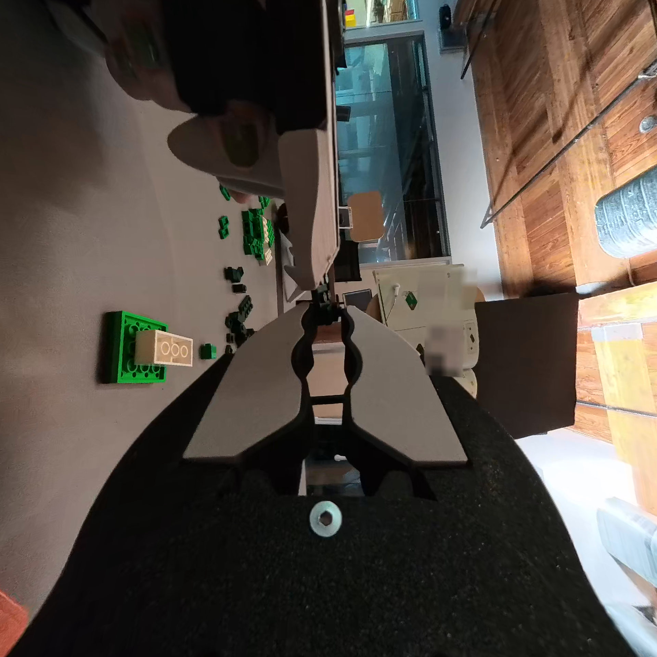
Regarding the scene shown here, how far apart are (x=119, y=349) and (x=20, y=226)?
52 millimetres

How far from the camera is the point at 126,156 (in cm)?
14.2

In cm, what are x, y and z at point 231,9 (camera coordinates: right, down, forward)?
(-2.5, -8.2, 7.1)

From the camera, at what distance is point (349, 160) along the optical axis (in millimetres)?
4374

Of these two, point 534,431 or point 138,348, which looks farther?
point 534,431

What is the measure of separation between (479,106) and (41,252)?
5.73m

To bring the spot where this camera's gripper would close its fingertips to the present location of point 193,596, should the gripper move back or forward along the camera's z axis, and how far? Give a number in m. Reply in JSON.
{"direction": "back", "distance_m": 0.103}

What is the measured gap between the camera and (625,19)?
242.0cm

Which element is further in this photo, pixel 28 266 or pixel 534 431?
pixel 534 431

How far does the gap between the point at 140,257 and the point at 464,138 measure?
5.39 metres

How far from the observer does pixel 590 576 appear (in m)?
2.30

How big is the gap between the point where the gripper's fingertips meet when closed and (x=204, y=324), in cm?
11.6

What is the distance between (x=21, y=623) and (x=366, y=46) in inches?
255.46

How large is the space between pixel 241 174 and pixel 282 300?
40.5cm

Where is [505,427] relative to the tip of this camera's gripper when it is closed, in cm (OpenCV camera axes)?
(34.9, 20.4, 39.9)

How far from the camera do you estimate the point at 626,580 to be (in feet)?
7.47

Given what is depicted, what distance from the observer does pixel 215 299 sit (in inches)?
9.09

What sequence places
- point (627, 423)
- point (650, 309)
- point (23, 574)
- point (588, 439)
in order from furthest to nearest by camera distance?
1. point (588, 439)
2. point (627, 423)
3. point (650, 309)
4. point (23, 574)

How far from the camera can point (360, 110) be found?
14.551ft

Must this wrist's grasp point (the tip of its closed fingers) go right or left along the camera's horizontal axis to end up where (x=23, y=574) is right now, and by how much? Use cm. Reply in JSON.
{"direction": "left", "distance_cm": 9.5}

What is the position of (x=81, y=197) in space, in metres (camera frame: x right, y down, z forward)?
(-0.103, -0.055, 0.115)

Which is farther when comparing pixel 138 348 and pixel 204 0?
pixel 138 348

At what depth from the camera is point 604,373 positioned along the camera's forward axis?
2.56 meters

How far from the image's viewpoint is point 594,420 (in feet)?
10.10

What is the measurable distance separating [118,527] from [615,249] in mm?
2724

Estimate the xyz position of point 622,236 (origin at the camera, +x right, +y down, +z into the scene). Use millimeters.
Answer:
(1890, -590, 1769)

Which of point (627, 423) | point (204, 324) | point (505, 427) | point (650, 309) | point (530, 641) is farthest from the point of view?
point (627, 423)
